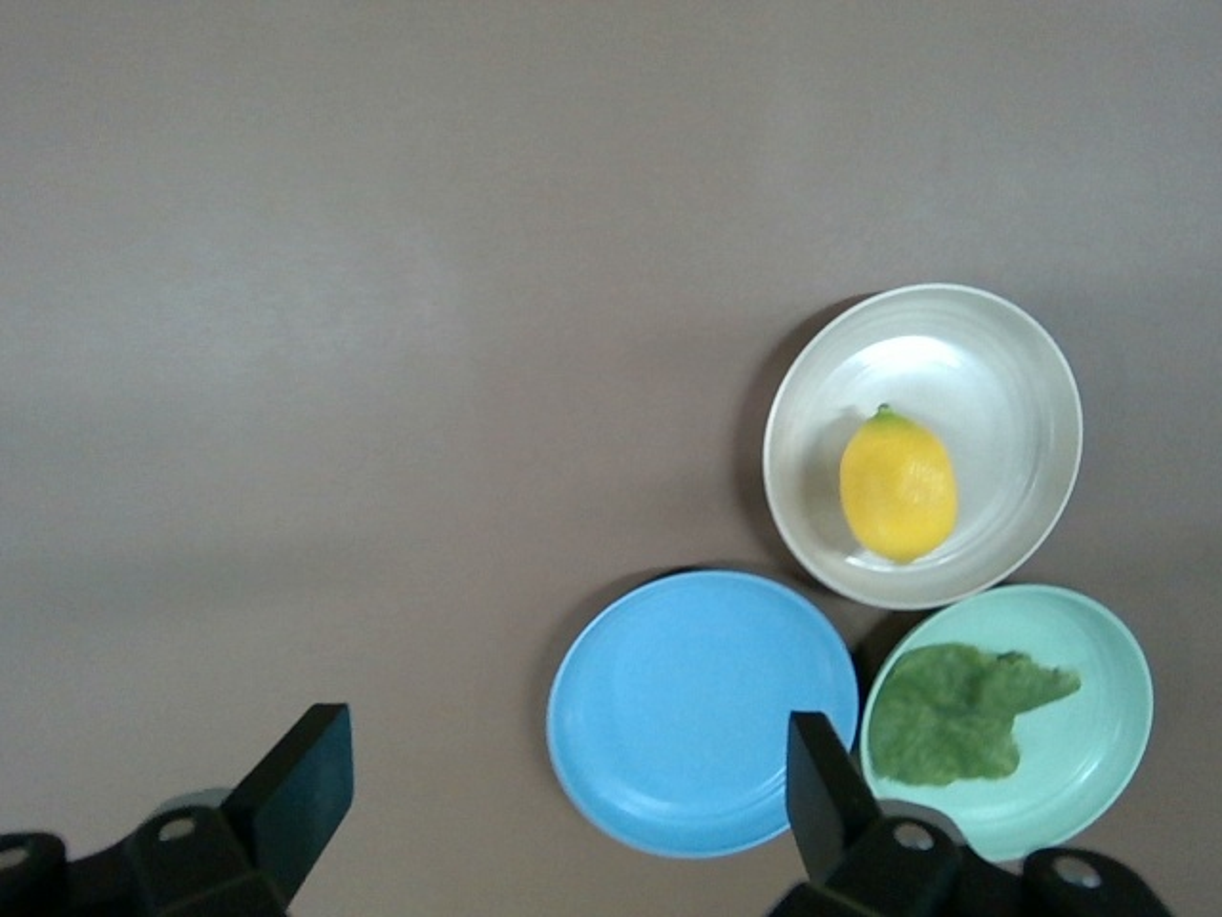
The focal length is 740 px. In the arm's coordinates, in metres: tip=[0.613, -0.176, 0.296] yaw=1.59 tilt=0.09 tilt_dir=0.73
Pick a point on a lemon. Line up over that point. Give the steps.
Lemon: at (898, 484)
Spot straight below the gripper: (571, 491)
Offset right in the picture ≈ 0.181 m
Offset up in the picture ≈ 0.010 m
Picture right, in the arm's axes = (cos(yaw), sin(yaw)) = (cos(1.59), sin(1.59)) = (-0.019, 1.000)
Picture up, in the arm's axes = (-sin(yaw), cos(yaw)) = (-1.000, -0.019)
Move = offset right × picture right + offset up × picture up = 0.181 × (-0.019, 1.000) + 0.010 × (-1.000, -0.019) = (-0.013, 0.181) m
Goal = tip + move = (0.613, -0.176) + (-0.013, 0.181) = (0.600, 0.005) m
Length of the move = √((-0.013)² + 0.181²) = 0.181 m
Lined up before moving (within 0.02 m)? 0.181 ≥ 0.02, so no
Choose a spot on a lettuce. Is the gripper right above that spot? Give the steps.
Lettuce: at (959, 711)
Spot straight below the gripper: (571, 491)
Offset right in the picture ≈ 0.255 m
Offset up in the picture ≈ -0.158 m
Picture right, in the arm's axes = (cos(yaw), sin(yaw)) = (cos(1.59), sin(1.59)) = (-0.019, 1.000)
Picture up, in the arm's axes = (-sin(yaw), cos(yaw)) = (-1.000, -0.019)
Move = offset right × picture right + offset up × picture up = 0.255 × (-0.019, 1.000) + (-0.158) × (-1.000, -0.019) = (0.153, 0.258) m
Goal = tip + move = (0.613, -0.176) + (0.153, 0.258) = (0.766, 0.082) m
Length of the move = √(0.153² + 0.258²) = 0.300 m
Lined up (within 0.02 m)? 0.300 ≥ 0.02, so no
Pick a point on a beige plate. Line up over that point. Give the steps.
Beige plate: at (1005, 383)
Spot straight below the gripper: (571, 491)
Offset right in the picture ≈ 0.269 m
Offset up in the picture ≈ 0.061 m
Picture right, in the arm's axes = (cos(yaw), sin(yaw)) = (cos(1.59), sin(1.59)) = (-0.019, 1.000)
Picture up, in the arm's axes = (-sin(yaw), cos(yaw)) = (-1.000, -0.019)
Move = offset right × picture right + offset up × picture up = 0.269 × (-0.019, 1.000) + 0.061 × (-1.000, -0.019) = (-0.066, 0.268) m
Goal = tip + move = (0.613, -0.176) + (-0.066, 0.268) = (0.547, 0.092) m
Length of the move = √((-0.066)² + 0.268²) = 0.276 m
Lined up before moving (within 0.02 m)? 0.276 ≥ 0.02, so no
